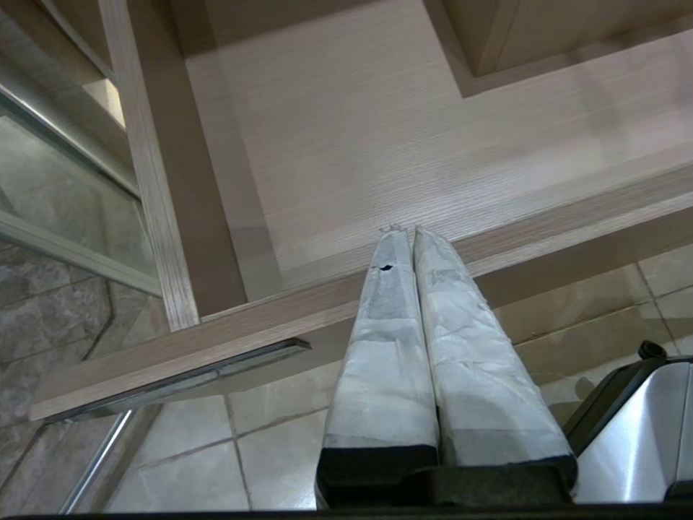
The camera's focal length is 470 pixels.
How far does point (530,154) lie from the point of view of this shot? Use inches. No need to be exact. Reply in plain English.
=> Estimated at 16 inches.
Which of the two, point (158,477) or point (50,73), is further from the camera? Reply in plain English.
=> Point (158,477).
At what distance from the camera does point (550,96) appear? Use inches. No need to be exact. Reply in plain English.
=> About 16 inches from the camera.
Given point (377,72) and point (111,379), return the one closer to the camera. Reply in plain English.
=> Point (111,379).
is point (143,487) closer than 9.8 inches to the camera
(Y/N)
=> N
